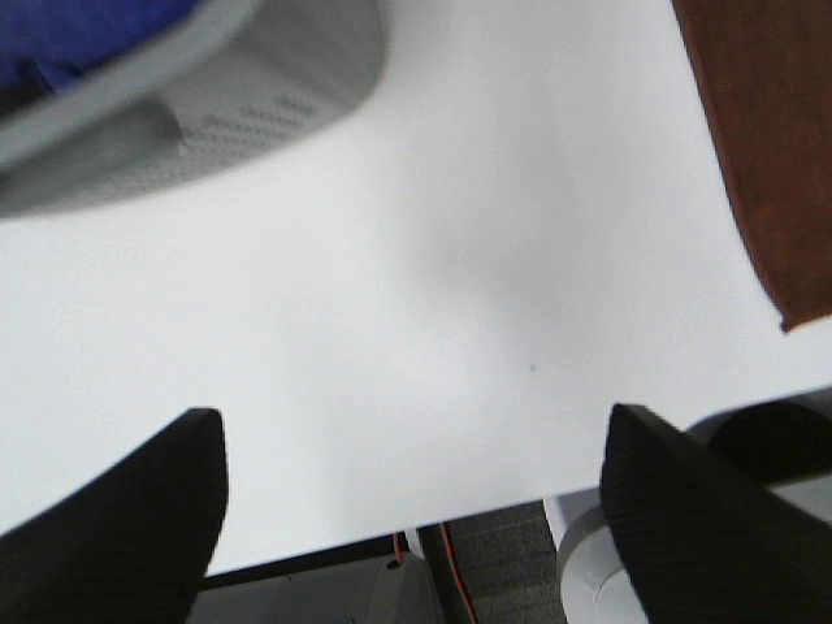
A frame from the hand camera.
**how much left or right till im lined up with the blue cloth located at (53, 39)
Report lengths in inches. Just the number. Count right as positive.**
-5.5

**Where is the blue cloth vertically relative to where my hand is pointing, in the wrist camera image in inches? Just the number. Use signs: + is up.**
+2.8

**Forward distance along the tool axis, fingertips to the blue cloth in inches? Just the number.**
6.9

